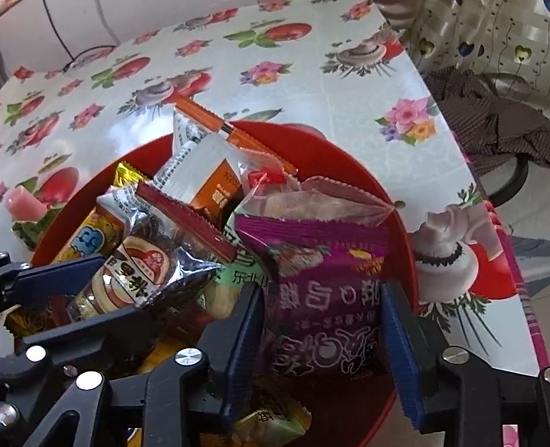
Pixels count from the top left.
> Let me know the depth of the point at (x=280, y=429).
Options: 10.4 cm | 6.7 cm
10.4 cm
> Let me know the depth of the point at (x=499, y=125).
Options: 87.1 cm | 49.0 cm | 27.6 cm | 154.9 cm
49.0 cm
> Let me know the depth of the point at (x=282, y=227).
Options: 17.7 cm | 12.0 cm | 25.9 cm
12.0 cm
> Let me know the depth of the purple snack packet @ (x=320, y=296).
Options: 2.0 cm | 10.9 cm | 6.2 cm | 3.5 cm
10.9 cm
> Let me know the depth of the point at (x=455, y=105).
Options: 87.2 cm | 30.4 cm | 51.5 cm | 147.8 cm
51.5 cm
